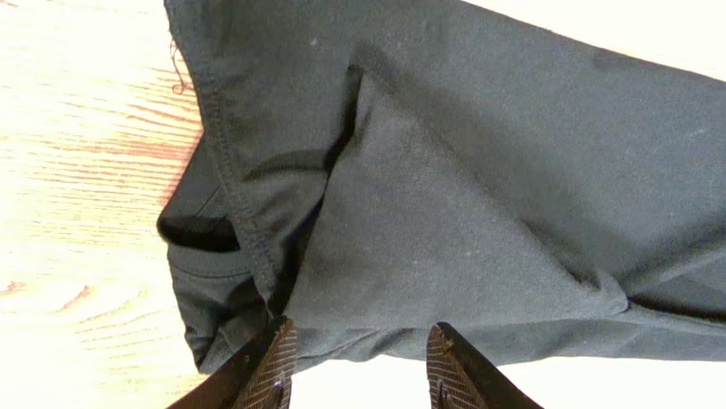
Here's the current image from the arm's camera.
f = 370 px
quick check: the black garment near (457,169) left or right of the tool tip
Right
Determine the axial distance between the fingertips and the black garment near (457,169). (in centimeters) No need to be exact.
11 cm
